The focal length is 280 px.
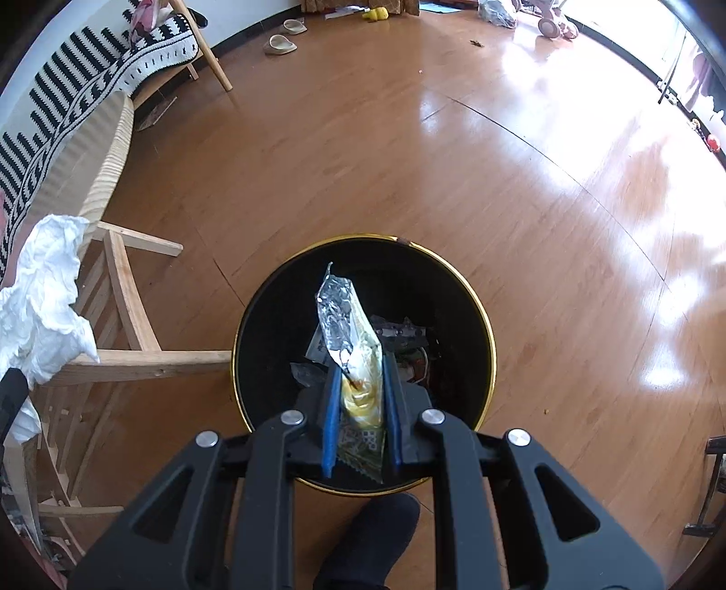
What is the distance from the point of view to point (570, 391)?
41.1 centimetres

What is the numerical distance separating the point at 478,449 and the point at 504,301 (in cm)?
47.4

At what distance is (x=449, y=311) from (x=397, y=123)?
1.950ft

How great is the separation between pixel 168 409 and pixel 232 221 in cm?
49.2

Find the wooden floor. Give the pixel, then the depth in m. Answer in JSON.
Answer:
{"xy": [454, 159], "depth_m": 0.583}

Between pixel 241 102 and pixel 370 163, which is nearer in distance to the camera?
pixel 370 163

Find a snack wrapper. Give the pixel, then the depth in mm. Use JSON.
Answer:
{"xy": [350, 336], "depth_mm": 121}

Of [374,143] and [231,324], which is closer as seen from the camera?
[231,324]

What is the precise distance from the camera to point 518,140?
58.2 cm

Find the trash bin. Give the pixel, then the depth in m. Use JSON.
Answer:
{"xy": [481, 318], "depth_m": 0.229}

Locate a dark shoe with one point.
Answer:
(372, 540)

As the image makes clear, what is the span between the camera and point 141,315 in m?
0.35

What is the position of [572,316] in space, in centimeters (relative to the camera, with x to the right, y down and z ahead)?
(42.1, 3.7, 45.0)

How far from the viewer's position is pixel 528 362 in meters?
0.44

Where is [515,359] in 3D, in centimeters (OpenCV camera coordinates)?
(27.5, 11.3, 44.8)

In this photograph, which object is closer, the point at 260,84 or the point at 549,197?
the point at 549,197

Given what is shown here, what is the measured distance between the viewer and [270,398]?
0.943 feet

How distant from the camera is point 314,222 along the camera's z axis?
0.58m

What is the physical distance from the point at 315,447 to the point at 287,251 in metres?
0.54

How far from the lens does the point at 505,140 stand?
58.5cm

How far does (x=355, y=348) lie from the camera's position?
0.12 meters
